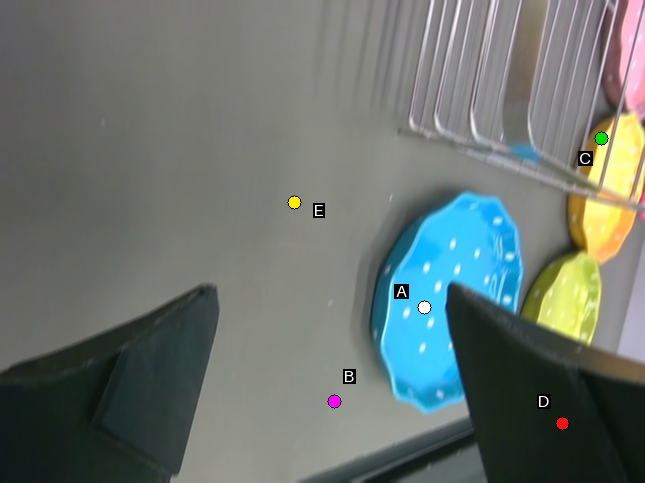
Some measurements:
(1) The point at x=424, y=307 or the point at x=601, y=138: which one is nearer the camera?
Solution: The point at x=424, y=307.
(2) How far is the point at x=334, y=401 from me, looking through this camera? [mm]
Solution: Approximately 308 mm.
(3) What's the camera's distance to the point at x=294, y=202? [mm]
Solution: Approximately 254 mm.
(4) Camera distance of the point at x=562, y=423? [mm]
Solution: Approximately 73 mm.
